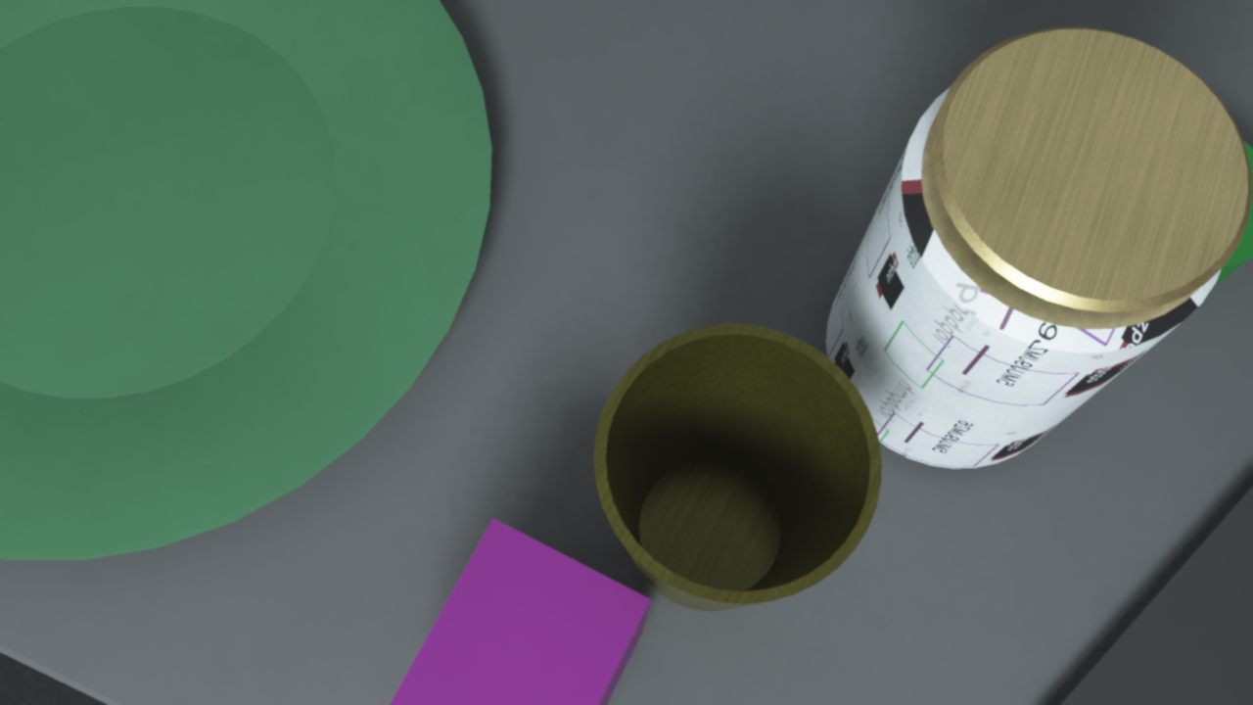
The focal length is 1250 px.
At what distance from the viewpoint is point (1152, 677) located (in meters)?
0.379

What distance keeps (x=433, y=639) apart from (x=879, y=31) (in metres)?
0.279

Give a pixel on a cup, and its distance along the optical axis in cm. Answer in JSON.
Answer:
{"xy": [736, 466], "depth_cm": 40.2}

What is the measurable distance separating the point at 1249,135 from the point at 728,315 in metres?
0.203

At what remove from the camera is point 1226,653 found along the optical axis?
1.252 ft

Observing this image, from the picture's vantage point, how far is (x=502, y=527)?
32.9 centimetres

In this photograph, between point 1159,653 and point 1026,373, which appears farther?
point 1159,653

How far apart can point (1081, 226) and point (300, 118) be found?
27.4 centimetres

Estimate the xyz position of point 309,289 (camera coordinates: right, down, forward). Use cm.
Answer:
(-10.6, -2.1, 41.9)

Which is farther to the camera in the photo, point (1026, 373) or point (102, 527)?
point (102, 527)

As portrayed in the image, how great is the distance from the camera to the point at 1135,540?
401 mm

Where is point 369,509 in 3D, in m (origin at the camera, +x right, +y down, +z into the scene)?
(-0.082, 0.050, 0.400)

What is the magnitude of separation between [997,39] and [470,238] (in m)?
0.210

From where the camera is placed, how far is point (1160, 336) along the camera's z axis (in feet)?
0.985

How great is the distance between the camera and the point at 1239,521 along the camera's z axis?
0.395 metres

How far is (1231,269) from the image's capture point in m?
0.419

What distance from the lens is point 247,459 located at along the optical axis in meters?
0.391

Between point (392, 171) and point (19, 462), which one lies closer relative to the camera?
point (19, 462)
